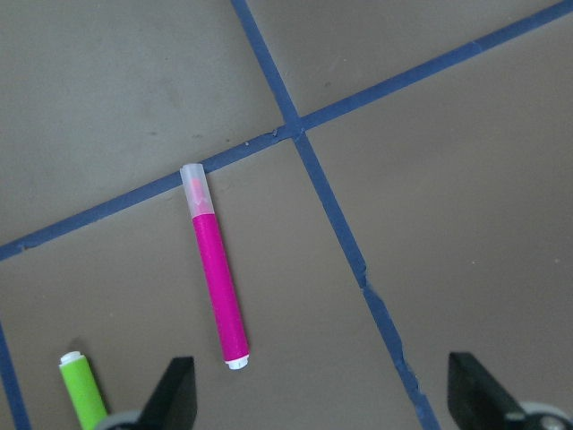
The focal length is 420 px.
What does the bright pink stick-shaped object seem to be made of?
It seems to be made of plastic.
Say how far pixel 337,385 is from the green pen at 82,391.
~159 mm.
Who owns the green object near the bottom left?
The photo can't tell.
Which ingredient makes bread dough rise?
Usually yeast.
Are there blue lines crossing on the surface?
Yes, blue lines cross on the surface.
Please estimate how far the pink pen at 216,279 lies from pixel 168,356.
~60 mm.
